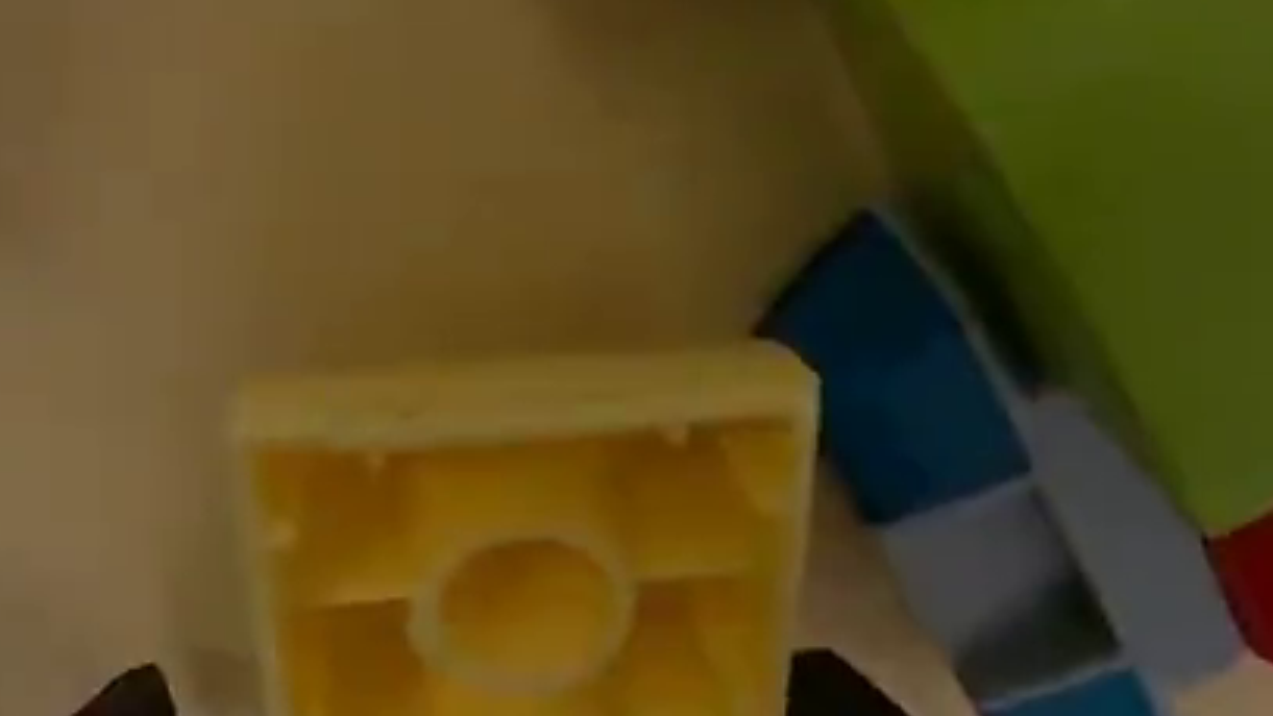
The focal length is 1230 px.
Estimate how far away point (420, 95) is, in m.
0.084
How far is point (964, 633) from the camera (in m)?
0.092
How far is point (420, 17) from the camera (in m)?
0.082
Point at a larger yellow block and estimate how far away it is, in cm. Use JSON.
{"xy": [530, 567], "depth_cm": 8.3}
